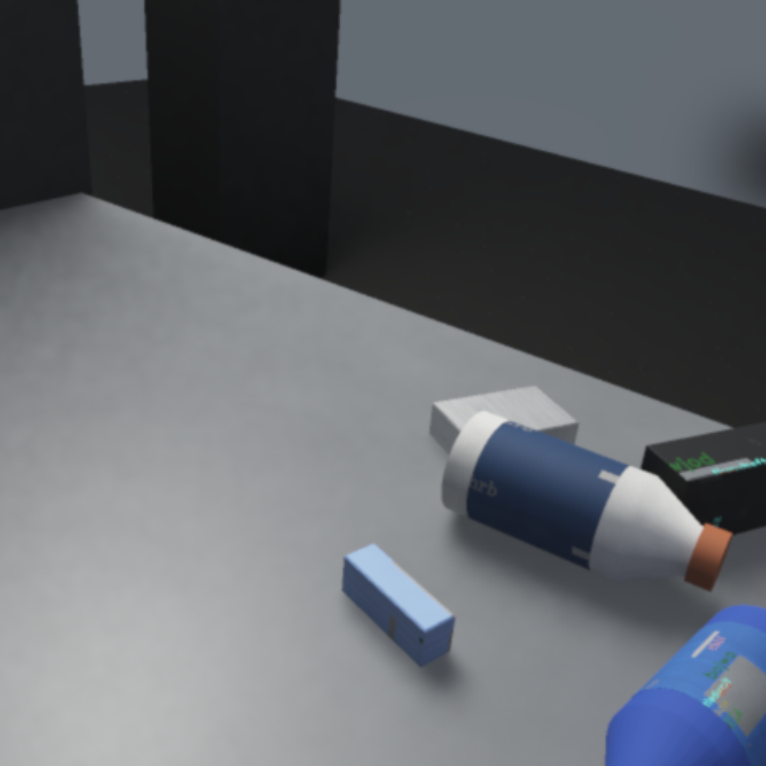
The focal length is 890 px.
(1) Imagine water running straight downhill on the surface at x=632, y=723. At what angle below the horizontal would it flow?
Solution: 53 deg.
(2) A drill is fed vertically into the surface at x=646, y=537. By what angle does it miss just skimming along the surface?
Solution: 26 deg.
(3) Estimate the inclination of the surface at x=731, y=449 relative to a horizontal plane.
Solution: 0 deg.
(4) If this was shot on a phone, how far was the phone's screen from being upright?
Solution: 28 deg.
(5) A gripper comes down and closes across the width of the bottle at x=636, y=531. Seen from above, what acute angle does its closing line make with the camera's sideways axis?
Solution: 59 deg.
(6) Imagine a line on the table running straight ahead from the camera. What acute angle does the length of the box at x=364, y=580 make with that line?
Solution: 40 deg.
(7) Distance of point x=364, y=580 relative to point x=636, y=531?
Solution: 129 millimeters.
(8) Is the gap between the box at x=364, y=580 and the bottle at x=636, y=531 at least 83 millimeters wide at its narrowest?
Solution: No.
